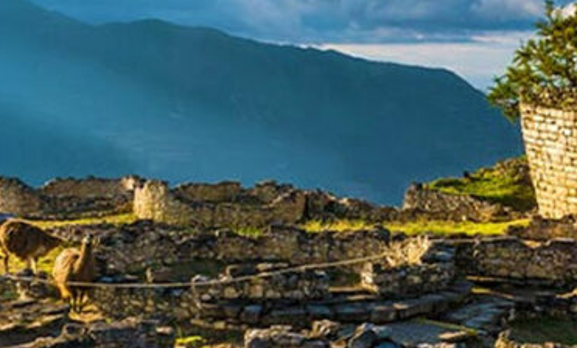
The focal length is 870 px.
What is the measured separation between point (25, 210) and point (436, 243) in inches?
852

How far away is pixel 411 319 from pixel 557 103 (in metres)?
8.66

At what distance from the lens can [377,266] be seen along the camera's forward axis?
16989mm

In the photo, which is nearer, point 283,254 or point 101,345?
point 101,345

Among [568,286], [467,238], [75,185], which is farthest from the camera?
[75,185]

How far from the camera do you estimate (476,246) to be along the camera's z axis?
60.6 ft

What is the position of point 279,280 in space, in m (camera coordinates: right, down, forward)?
(-0.15, 1.94, 15.98)

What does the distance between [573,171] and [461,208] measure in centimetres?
1155

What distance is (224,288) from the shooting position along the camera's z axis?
1595 cm

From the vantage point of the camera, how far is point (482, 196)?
36.4 metres

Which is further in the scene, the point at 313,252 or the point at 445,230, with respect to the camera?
the point at 445,230

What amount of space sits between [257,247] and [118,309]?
5207 mm

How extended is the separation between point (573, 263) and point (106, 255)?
10.6 meters

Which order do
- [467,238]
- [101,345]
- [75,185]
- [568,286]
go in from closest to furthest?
1. [101,345]
2. [568,286]
3. [467,238]
4. [75,185]

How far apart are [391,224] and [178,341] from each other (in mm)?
12971

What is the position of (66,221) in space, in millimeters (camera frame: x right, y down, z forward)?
(-7611, 1644, 31596)

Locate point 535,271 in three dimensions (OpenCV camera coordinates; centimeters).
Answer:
(530, 210, 1816)

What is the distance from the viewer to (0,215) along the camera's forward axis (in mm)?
34137

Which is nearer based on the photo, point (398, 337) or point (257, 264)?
point (398, 337)

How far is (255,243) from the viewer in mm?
21188

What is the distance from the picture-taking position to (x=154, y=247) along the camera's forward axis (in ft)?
69.6

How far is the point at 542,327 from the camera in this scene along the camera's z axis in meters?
15.6

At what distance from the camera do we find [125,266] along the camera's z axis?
2074 centimetres
